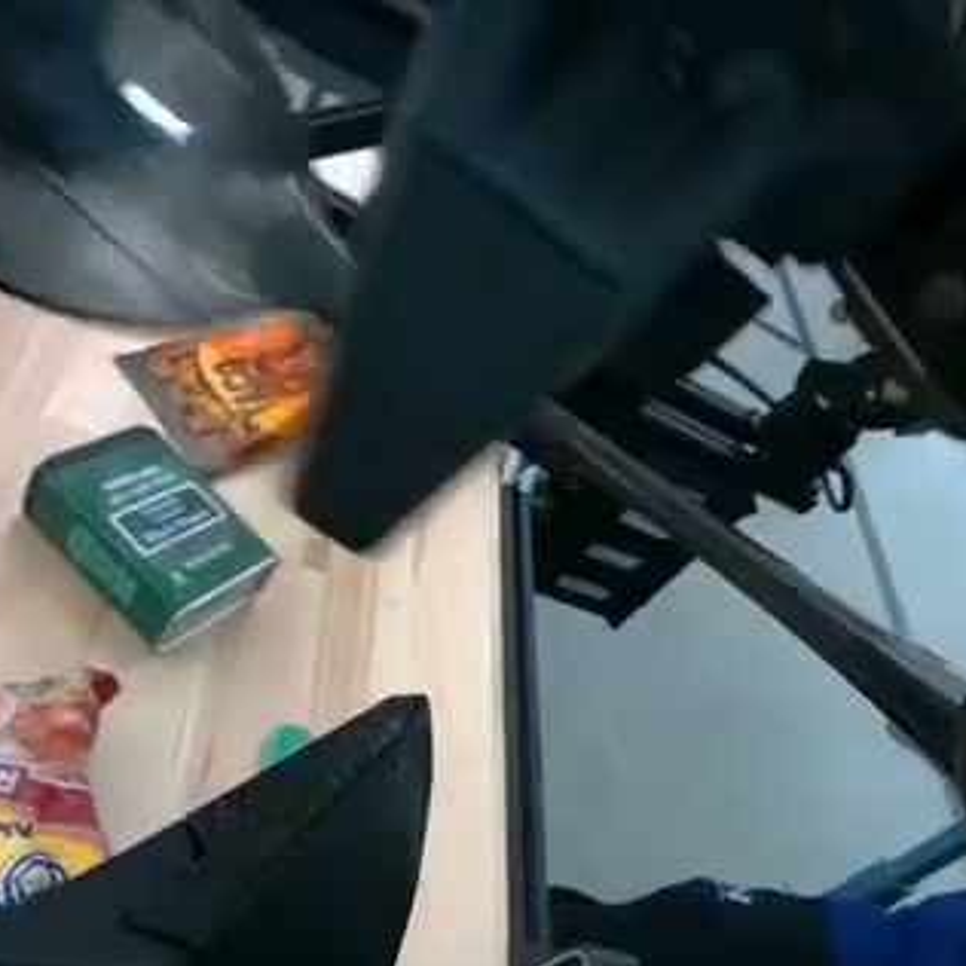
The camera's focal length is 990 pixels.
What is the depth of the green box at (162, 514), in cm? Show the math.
Actual size ≈ 6.1 cm
Edge pixels: (91, 583), (202, 477)
Apparent size = √((202 − 91)² + (583 − 477)²) = 153 px
Depth = focal length × actual size / apparent size = 990 × 6.1 / 153 = 39.5 cm
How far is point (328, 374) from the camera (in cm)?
9.1
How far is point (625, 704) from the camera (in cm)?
173.8
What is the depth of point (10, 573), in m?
0.377
